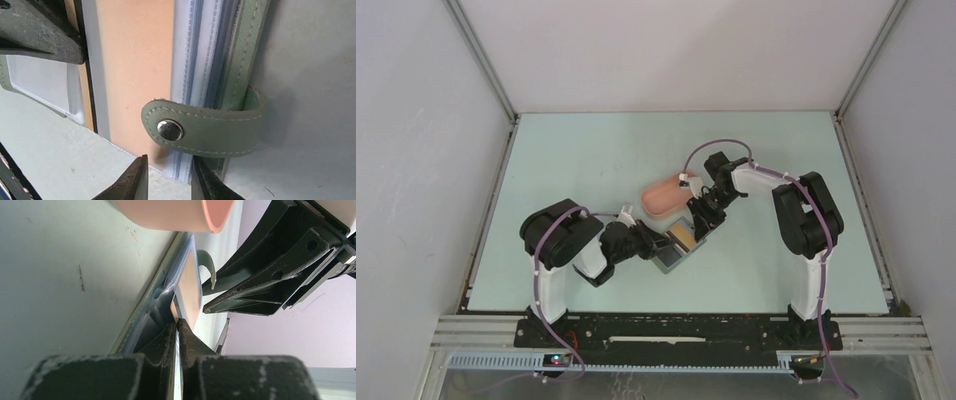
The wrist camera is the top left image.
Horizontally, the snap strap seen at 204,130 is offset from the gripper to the right.
